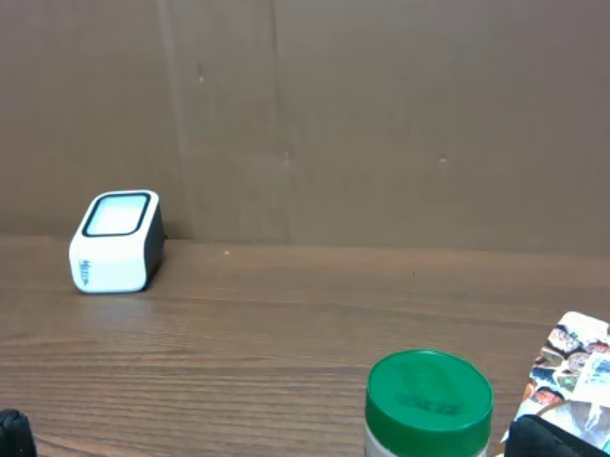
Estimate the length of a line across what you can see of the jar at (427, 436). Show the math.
Actual size ~ 5.9 cm
Opposite edges: (367, 435), (487, 438)
Apparent size = sqrt((487 - 367)**2 + (438 - 435)**2) = 120 px
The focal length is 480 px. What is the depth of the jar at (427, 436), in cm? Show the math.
Depth = focal length * actual size / apparent size = 480 * 5.9 / 120 = 23.6 cm
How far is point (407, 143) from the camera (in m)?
0.563
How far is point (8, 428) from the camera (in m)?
0.085
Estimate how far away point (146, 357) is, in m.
0.438
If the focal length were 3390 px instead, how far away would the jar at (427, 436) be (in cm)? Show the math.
Depth = focal length * actual size / apparent size = 3390 * 5.9 / 120 = 166.7 cm
